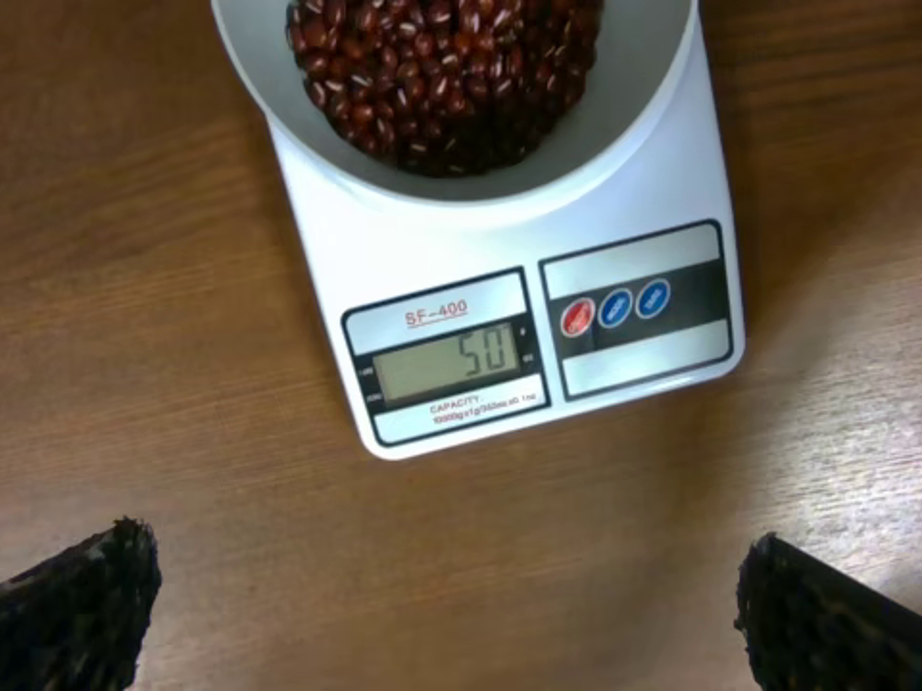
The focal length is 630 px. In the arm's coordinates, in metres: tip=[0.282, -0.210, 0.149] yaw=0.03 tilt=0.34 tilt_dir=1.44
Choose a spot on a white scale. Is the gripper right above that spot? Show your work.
White scale: at (511, 327)
Spot straight below the gripper: (437, 391)
Gap right in the image ≈ 0.027 m
Gap up in the image ≈ 0.024 m
Image right, in the arm's axes = (cos(yaw), sin(yaw)) = (cos(0.03), sin(0.03)) = (1.000, 0.030)
Image up, in the arm's axes = (-sin(yaw), cos(yaw)) = (-0.030, 1.000)
Move = gap right × image right + gap up × image up = 0.027 × (1.000, 0.030) + 0.024 × (-0.030, 1.000) = (0.026, 0.025) m
New position = tip + move = (0.282, -0.210) + (0.026, 0.025) = (0.308, -0.185) m
Length of the move = √(0.026² + 0.025²) = 0.036 m
Lined up (within 0.02 m)? 0.036 ≥ 0.02, so no
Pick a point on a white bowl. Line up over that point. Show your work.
White bowl: at (598, 137)
Spot straight below the gripper: (437, 391)
Gap right in the image ≈ 0.041 m
Gap up in the image ≈ 0.081 m
Image right, in the arm's axes = (cos(yaw), sin(yaw)) = (cos(0.03), sin(0.03)) = (1.000, 0.030)
Image up, in the arm's axes = (-sin(yaw), cos(yaw)) = (-0.030, 1.000)
Move = gap right × image right + gap up × image up = 0.041 × (1.000, 0.030) + 0.081 × (-0.030, 1.000) = (0.039, 0.082) m
New position = tip + move = (0.282, -0.210) + (0.039, 0.082) = (0.321, -0.128) m
Length of the move = √(0.039² + 0.082²) = 0.091 m
Lined up to begin with (within 0.02 m)? 0.091 ≥ 0.02, so no
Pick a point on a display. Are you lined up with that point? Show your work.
Display: at (473, 356)
Spot straight below the gripper: (437, 391)
Gap right in the image ≈ 0.013 m
Gap up in the image ≈ 0.014 m
Image right, in the arm's axes = (cos(yaw), sin(yaw)) = (cos(0.03), sin(0.03)) = (1.000, 0.030)
Image up, in the arm's axes = (-sin(yaw), cos(yaw)) = (-0.030, 1.000)
Move = gap right × image right + gap up × image up = 0.013 × (1.000, 0.030) + 0.014 × (-0.030, 1.000) = (0.013, 0.014) m
New position = tip + move = (0.282, -0.210) + (0.013, 0.014) = (0.295, -0.196) m
Length of the move = √(0.013² + 0.014²) = 0.019 m
Lined up (within 0.02 m)? 0.019 < 0.02, so yes
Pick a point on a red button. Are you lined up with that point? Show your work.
Red button: at (581, 313)
Spot straight below the gripper: (437, 391)
Gap right in the image ≈ 0.053 m
Gap up in the image ≈ 0.029 m
Image right, in the arm's axes = (cos(yaw), sin(yaw)) = (cos(0.03), sin(0.03)) = (1.000, 0.030)
Image up, in the arm's axes = (-sin(yaw), cos(yaw)) = (-0.030, 1.000)
Move = gap right × image right + gap up × image up = 0.053 × (1.000, 0.030) + 0.029 × (-0.030, 1.000) = (0.052, 0.031) m
New position = tip + move = (0.282, -0.210) + (0.052, 0.031) = (0.334, -0.179) m
Length of the move = √(0.052² + 0.031²) = 0.061 m
Lined up (within 0.02 m)? 0.061 ≥ 0.02, so no
